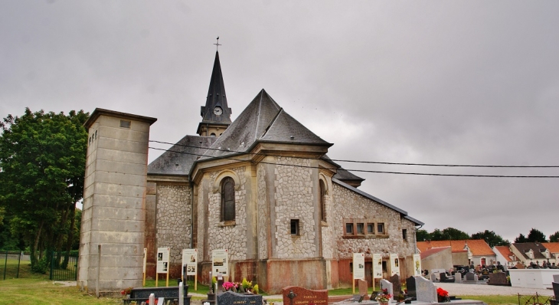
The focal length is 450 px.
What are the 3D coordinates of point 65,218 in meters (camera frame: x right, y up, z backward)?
(-16.35, -5.06, -34.41)

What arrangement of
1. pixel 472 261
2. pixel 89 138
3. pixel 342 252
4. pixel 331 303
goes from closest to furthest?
pixel 331 303 < pixel 89 138 < pixel 342 252 < pixel 472 261

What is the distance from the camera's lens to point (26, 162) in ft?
96.5

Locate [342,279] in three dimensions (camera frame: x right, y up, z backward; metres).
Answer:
(3.30, -6.62, -23.52)

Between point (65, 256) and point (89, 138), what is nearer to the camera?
point (89, 138)

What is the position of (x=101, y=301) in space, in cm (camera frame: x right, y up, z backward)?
(-587, -491, -1484)

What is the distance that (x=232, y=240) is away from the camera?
21.9m

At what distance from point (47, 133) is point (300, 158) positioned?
18.5 meters

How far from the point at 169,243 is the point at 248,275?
851 centimetres

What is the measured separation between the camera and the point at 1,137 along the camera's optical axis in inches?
1174

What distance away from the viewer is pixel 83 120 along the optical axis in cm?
3522

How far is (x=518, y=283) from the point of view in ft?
84.6

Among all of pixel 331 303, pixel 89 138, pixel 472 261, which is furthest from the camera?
pixel 472 261

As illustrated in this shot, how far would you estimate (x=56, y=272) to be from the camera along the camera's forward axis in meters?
28.0

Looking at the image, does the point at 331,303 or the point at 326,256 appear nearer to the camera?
the point at 331,303

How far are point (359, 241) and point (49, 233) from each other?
24260mm

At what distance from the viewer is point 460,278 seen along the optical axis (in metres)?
33.1

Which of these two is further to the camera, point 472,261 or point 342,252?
point 472,261

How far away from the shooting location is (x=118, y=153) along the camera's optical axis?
57.6 ft

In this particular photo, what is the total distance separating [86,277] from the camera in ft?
53.9

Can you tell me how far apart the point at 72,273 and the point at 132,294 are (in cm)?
1571

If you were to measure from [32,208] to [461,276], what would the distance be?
101 feet

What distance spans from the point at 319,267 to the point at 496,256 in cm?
6735
